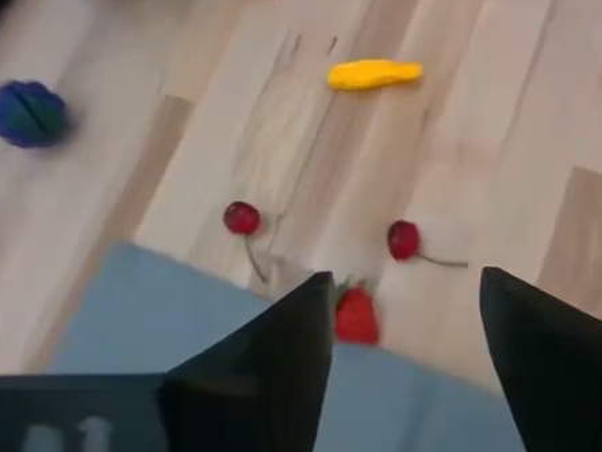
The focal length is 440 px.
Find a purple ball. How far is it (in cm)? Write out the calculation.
Position in the image: (26, 111)
Endpoints: (27, 81), (27, 148)
Size in pixels = 148 - 81 = 67 px
Actual size ≈ 4.7 cm
Distance from the camera = focal length * actual size / size in pixels = 440 * 4.7 / 67 = 30.9 cm
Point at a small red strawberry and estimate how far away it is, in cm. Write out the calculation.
Position in the image: (356, 313)
Endpoints: (357, 287), (357, 343)
Size in pixels = 343 - 287 = 56 px
Actual size ≈ 3.2 cm
Distance from the camera = focal length * actual size / size in pixels = 440 * 3.2 / 56 = 25.1 cm
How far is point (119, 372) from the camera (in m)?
0.287
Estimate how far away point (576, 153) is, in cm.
27.1
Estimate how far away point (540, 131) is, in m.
0.278
